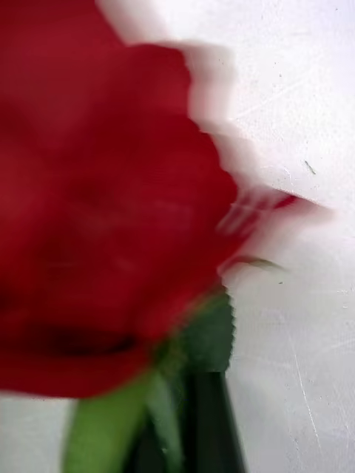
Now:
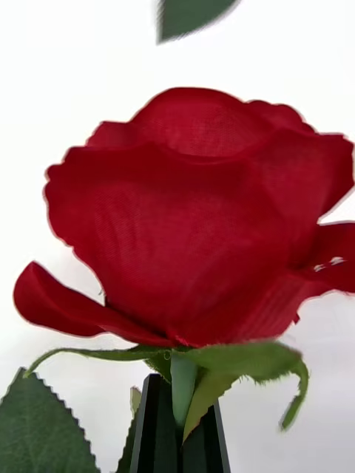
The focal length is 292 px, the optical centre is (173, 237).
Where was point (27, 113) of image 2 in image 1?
out of view
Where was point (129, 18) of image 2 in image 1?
out of view
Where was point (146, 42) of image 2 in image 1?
out of view
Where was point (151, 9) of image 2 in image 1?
out of view
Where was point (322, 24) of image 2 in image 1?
out of view
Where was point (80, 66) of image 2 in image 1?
out of view
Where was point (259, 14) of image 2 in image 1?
out of view
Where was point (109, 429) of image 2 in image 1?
out of view
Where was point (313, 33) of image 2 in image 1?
out of view
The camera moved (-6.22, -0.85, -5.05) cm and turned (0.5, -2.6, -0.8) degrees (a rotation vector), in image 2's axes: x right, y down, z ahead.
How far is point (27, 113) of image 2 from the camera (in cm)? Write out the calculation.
Same point in image 1: out of view, so can't triangulate
Depth ≈ 18.1 cm
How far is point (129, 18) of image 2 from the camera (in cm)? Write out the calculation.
Same point in image 1: out of view, so can't triangulate
Depth ≈ 17.6 cm
